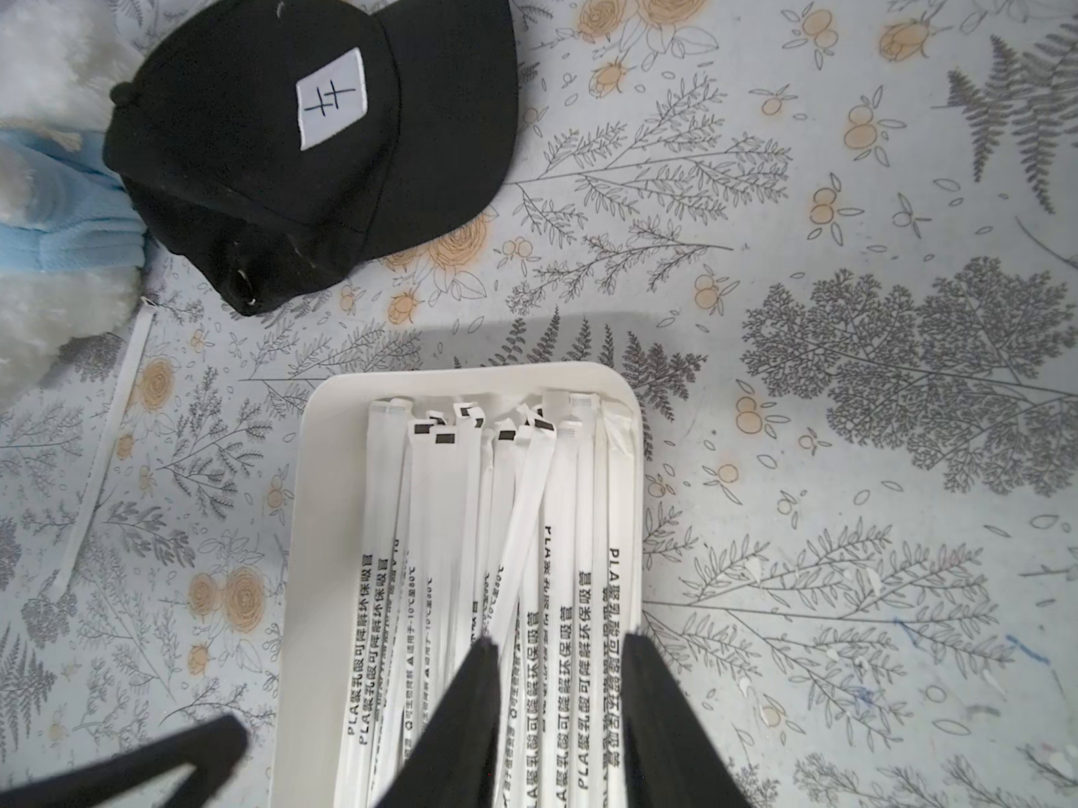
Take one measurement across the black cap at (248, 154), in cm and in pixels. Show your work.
True span ≈ 21.3 cm
Edges: (104, 154), (511, 154)
Apparent span = 511 - 104 = 407 px
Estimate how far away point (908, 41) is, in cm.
20.7
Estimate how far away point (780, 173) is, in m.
0.219
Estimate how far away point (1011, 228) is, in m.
0.187
